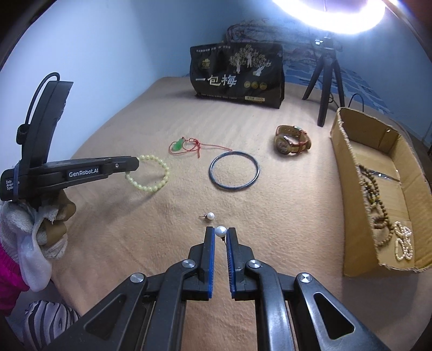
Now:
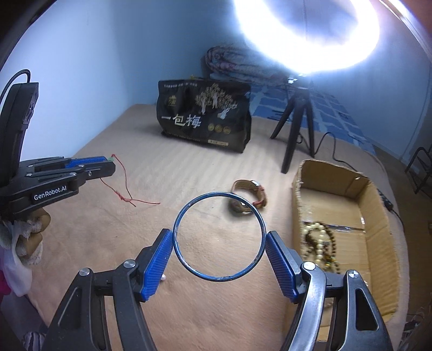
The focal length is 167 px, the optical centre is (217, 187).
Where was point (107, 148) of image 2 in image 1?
[139, 112]
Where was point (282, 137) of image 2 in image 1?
[313, 99]
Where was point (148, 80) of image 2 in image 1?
[173, 55]
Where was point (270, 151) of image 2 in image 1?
[305, 108]
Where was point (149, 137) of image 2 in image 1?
[183, 100]
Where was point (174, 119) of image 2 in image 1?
[209, 80]
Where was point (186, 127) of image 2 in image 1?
[222, 87]
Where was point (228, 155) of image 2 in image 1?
[265, 109]
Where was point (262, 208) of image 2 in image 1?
[306, 150]
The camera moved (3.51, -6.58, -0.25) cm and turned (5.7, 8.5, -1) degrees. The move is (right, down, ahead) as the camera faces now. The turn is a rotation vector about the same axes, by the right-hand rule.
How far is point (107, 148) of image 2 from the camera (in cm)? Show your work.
Same point in image 1: (139, 112)
Lens distortion: too large to triangulate
Estimated depth ≈ 39.4 cm
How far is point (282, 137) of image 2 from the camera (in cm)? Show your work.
Same point in image 1: (313, 99)
Lens distortion: too large to triangulate
Estimated depth ≈ 41.5 cm
